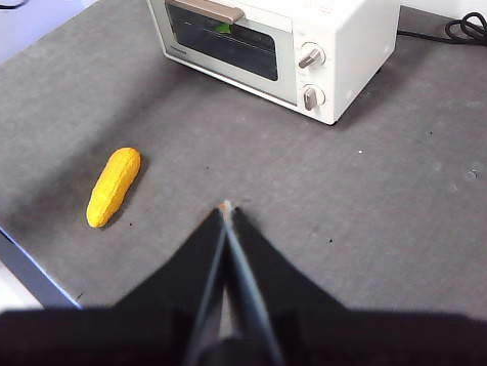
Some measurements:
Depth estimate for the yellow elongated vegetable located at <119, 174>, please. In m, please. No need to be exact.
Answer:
Somewhere near 0.67 m.
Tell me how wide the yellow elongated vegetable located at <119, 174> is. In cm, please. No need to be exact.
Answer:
I'd say 5 cm.
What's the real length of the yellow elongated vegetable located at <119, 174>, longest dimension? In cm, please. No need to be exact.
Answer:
Maybe 13 cm.
